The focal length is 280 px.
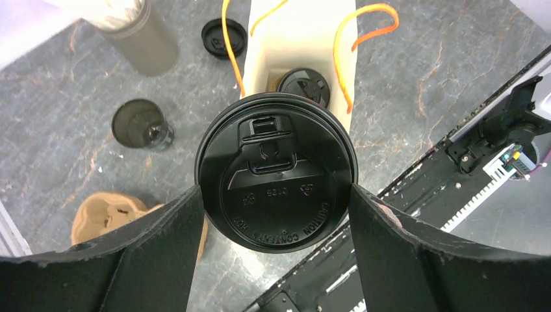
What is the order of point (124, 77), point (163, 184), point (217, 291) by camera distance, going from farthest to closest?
point (124, 77) → point (163, 184) → point (217, 291)

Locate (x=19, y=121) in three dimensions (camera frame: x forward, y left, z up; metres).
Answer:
(0.573, 0.537, 0.074)

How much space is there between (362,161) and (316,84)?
0.19 m

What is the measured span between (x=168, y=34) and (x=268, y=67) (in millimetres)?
223

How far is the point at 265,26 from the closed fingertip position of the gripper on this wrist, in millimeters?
264

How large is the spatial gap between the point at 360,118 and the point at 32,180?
664 mm

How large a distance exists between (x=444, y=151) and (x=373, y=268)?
537 mm

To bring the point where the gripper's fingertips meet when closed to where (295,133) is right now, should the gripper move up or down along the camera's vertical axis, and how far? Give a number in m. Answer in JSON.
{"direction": "up", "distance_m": 0.030}

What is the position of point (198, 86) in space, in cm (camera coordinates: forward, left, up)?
(58.5, 17.0, 14.6)

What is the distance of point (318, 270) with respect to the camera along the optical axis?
1.678ft

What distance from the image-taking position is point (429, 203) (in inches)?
20.98

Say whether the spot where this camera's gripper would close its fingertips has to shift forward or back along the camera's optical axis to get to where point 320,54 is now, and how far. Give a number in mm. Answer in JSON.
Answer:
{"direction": "forward", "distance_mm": 302}

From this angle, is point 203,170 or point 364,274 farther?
point 203,170

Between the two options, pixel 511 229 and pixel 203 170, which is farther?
pixel 511 229

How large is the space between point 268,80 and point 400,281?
477mm

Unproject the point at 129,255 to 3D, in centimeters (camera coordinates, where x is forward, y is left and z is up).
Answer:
(7.1, 3.9, -2.5)

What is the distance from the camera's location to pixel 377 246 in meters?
0.10

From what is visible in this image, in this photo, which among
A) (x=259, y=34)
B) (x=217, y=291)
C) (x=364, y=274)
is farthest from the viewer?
(x=217, y=291)

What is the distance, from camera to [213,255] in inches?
20.47

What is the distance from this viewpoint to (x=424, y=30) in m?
0.61

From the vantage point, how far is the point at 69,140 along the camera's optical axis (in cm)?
56.4

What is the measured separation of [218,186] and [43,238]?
1.915 feet

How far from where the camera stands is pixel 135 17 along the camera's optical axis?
0.45 metres

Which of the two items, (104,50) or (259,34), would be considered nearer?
(259,34)

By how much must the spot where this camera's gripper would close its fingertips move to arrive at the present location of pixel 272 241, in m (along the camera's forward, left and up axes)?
(0.002, 0.002, -0.027)

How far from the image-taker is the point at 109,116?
57.4 cm

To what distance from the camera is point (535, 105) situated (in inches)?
16.24
